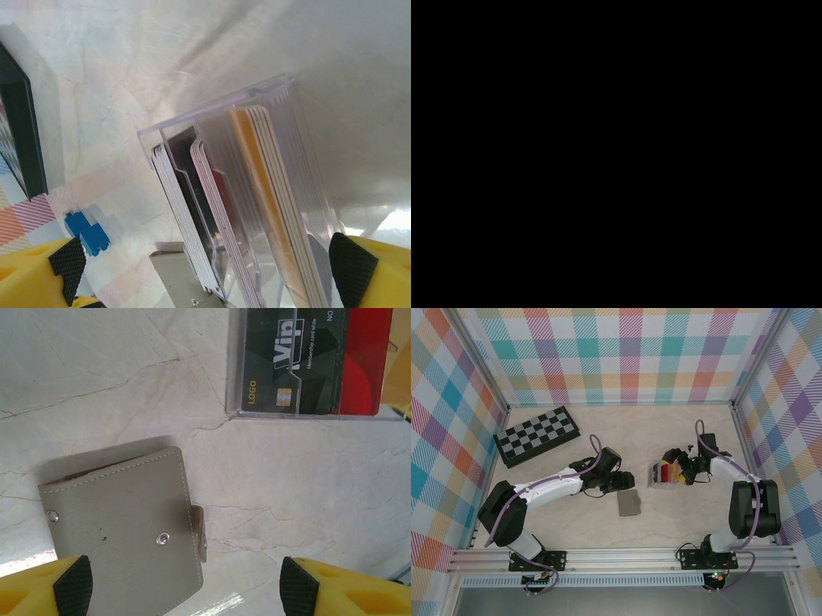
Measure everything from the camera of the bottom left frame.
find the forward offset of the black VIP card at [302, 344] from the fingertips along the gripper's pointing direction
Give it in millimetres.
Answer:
129 mm
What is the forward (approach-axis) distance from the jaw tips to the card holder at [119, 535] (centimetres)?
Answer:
6.1 cm
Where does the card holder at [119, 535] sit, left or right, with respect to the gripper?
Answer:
left
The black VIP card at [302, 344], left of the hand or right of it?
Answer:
right
